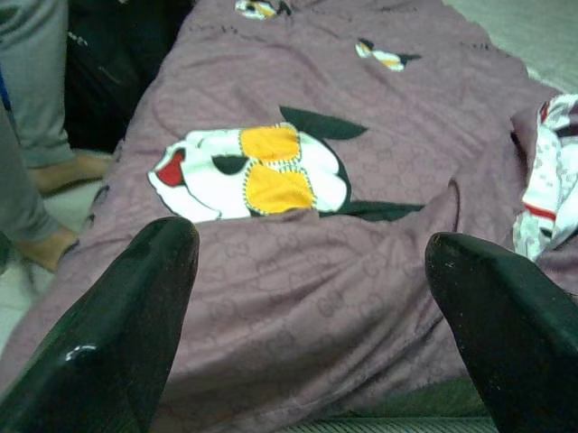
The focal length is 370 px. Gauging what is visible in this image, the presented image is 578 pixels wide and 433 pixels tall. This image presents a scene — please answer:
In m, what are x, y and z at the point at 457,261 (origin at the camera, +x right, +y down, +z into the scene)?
(0.039, 0.010, 0.085)

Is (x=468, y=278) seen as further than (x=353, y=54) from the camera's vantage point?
No

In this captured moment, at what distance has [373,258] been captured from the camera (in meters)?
0.228

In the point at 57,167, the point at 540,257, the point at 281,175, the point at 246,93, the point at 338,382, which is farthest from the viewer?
the point at 57,167

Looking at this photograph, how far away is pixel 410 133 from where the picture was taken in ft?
1.439

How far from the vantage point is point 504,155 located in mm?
316

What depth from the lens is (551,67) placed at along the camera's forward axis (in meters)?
0.746

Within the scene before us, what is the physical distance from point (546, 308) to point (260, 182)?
295mm

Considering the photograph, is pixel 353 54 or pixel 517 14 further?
pixel 517 14

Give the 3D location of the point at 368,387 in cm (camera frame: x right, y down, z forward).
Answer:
(4.9, 10.8, 23.3)

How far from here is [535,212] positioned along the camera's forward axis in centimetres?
28.1

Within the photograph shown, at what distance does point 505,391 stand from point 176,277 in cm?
7.1

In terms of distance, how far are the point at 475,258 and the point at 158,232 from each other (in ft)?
0.235

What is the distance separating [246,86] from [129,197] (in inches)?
9.46

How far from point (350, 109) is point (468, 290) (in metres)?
0.421

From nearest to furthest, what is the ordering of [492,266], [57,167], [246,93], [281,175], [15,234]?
[492,266] < [281,175] < [246,93] < [15,234] < [57,167]

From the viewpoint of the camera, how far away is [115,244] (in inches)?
11.10

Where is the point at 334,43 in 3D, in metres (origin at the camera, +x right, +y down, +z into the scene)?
(0.077, -0.305, 0.647)

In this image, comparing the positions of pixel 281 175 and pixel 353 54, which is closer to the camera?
pixel 281 175

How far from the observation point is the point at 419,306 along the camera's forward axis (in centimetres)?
22.1

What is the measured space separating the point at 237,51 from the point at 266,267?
1.498ft

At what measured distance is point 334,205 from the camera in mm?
329

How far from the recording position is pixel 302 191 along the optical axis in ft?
1.096
